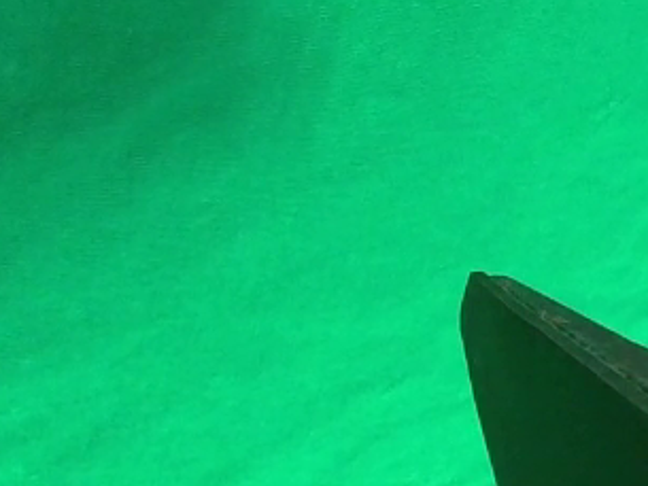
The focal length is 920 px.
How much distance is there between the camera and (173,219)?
0.573 ft

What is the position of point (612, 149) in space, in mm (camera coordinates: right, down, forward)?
(75, -25, 251)

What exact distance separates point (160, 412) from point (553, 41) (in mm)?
122

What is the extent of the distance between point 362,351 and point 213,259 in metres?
0.061

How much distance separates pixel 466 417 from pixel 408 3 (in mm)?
143

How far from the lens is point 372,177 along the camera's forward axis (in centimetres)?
20.2

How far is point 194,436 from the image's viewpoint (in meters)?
0.214

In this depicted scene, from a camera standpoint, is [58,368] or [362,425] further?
[362,425]

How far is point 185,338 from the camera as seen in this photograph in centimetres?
19.5

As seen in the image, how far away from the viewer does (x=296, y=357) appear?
0.220m

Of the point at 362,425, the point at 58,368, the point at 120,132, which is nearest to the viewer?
the point at 120,132

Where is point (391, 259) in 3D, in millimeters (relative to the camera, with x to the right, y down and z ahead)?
(15, 4, 221)

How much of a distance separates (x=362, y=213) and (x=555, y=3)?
0.207ft

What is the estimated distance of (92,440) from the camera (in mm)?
195

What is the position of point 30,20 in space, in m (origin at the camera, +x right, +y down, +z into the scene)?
(-0.045, -0.035, 0.136)

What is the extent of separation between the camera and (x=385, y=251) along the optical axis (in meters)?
0.218

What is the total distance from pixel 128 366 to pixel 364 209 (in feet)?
0.202

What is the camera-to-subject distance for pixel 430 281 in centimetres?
23.5

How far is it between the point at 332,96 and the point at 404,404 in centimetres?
10.8

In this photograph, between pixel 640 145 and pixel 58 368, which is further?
pixel 640 145

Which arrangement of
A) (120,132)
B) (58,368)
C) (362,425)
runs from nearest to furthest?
(120,132), (58,368), (362,425)

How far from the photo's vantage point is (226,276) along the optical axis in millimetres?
192
